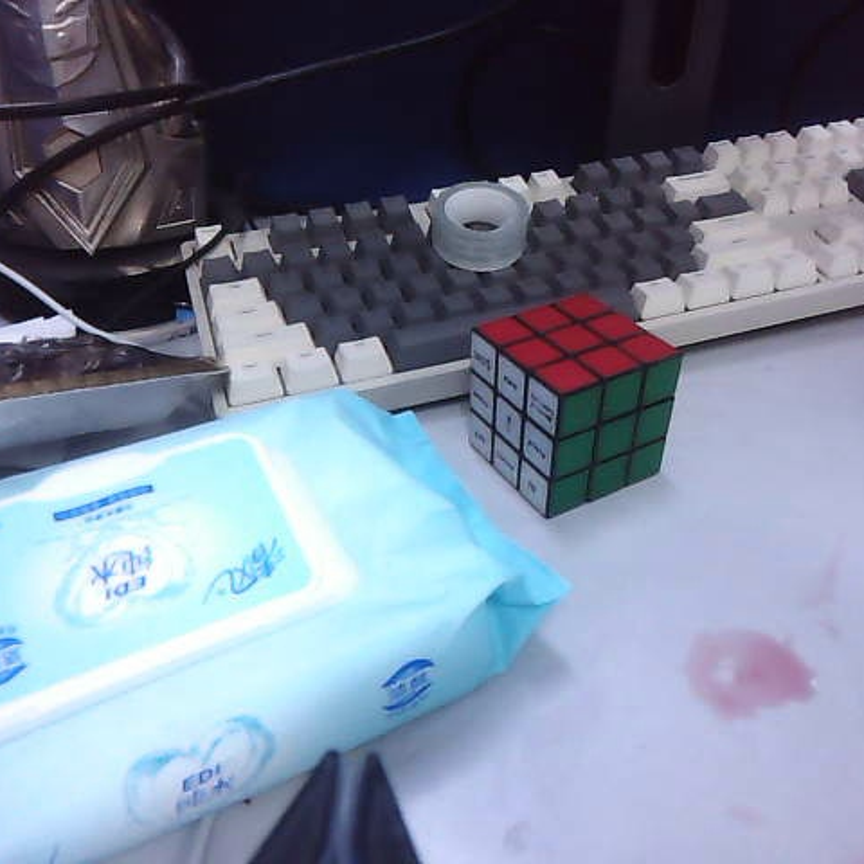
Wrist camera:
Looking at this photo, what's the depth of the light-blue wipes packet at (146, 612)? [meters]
approximately 0.206 meters
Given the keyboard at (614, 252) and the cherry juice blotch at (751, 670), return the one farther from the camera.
the keyboard
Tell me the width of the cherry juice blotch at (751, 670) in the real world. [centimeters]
approximately 3.7 centimeters
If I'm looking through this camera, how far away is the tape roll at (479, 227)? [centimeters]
approximately 41.1 centimeters
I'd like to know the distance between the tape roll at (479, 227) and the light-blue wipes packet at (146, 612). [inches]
approximately 10.7 inches
